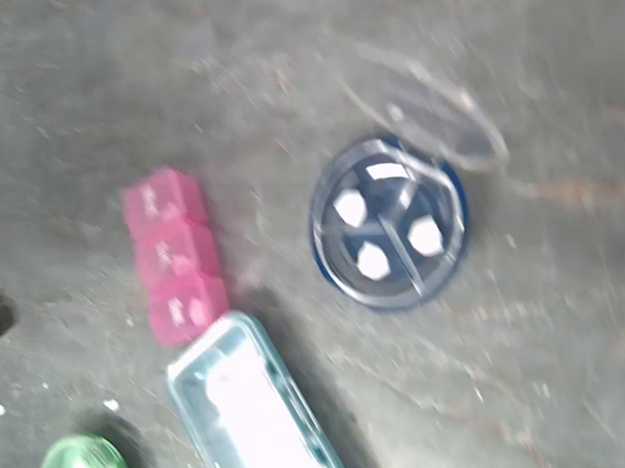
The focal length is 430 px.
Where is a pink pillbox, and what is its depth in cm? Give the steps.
Pixel: (167, 198)
Opposite edges: (123, 212), (201, 190)
Apparent size = sqrt((201 - 123)**2 + (212 - 190)**2) = 81 px
Physical size ~ 4.7 cm
Distance = focal length * physical size / apparent size = 430 * 4.7 / 81 = 25.0 cm
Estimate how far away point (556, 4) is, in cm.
18.6
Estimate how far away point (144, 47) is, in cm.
27.2
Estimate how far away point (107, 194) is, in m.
0.286
